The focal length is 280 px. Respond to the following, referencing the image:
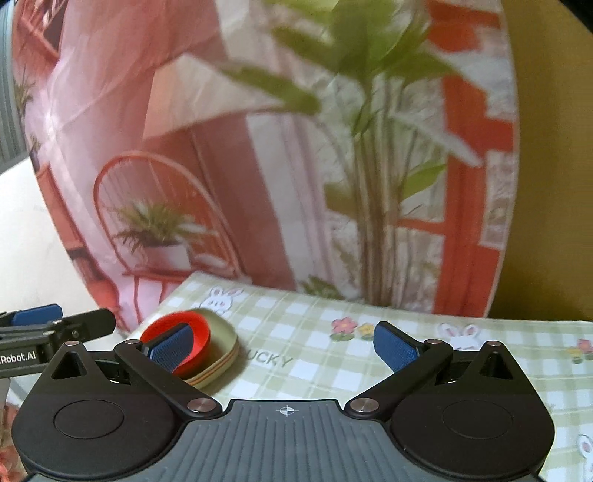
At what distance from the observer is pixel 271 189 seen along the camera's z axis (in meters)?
0.461

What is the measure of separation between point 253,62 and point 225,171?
19.7 centimetres

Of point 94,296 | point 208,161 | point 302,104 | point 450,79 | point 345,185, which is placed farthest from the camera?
point 94,296

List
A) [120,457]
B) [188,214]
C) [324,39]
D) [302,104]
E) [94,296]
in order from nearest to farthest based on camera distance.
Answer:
[120,457] → [324,39] → [302,104] → [188,214] → [94,296]

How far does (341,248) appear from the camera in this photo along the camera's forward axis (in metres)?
0.487

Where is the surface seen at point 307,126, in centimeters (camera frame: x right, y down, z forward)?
(3.4, -19.1, 37.0)

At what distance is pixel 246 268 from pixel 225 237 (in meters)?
0.091

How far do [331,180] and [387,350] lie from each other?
34.1 cm

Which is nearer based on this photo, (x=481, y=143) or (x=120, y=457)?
(x=120, y=457)

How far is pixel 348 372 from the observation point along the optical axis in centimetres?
37.3

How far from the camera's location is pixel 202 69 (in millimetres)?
349

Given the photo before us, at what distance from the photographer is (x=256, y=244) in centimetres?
56.5

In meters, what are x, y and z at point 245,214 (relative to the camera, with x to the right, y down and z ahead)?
(-0.074, -0.083, 0.519)

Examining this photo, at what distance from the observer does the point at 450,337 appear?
37.9 centimetres

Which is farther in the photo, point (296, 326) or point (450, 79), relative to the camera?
point (296, 326)

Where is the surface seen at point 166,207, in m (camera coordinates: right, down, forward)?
(-0.260, -0.113, 0.568)

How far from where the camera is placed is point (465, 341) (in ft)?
1.189

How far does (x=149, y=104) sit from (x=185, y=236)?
31.2cm

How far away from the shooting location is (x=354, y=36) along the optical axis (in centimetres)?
26.5

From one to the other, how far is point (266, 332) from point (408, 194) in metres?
0.326

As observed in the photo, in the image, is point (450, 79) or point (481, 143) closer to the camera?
point (450, 79)

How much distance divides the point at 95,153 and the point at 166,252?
0.321 metres

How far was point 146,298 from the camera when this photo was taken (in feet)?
2.627
